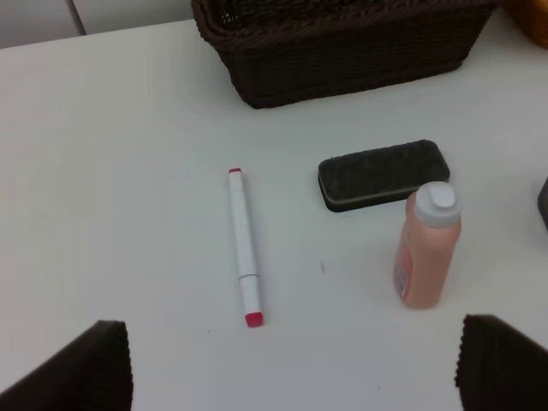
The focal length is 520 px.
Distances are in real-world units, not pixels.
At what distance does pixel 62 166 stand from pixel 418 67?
0.361 meters

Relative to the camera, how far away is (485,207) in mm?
439

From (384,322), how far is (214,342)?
12.6cm

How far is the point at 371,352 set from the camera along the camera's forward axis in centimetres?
37.1

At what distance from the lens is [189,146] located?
50.5 centimetres

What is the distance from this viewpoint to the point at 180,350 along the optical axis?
1.252 ft

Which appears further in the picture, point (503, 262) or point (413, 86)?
point (413, 86)

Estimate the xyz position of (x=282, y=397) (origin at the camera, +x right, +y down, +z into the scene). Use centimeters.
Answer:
(0.2, 12.8, 35.6)

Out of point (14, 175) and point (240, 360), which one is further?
point (14, 175)

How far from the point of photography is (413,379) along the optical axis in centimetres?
35.8

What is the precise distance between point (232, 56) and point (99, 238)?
0.646ft

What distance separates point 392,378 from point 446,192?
13.7cm

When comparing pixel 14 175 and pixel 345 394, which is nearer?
pixel 345 394

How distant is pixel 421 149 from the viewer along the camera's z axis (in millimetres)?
461

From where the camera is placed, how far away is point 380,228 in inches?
17.05

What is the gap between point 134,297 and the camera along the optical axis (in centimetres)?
41.0

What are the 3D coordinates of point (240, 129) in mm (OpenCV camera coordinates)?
(-38, -79, 515)
